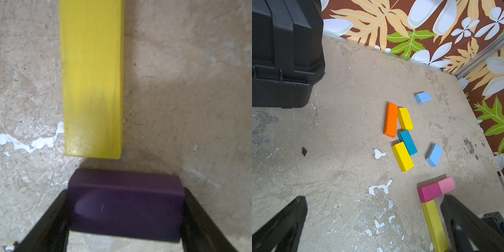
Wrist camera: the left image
In order to align with the long yellow block near [91, 58], should the arm translate left or right?
Answer: left
In the direction the gripper is pointing, how far off is the long yellow block near [91, 58], in cm? Digits only.
Answer: 1.5
Euclidean distance, fingertips → the purple block near [126, 202], in cm? Digits only.
Answer: 1.2
I'd like to know the vertical offset, gripper frame, from my fingers' line to the long yellow block near [91, 58]. [cm] Digits only. Count down as positive.
Answer: -7.1
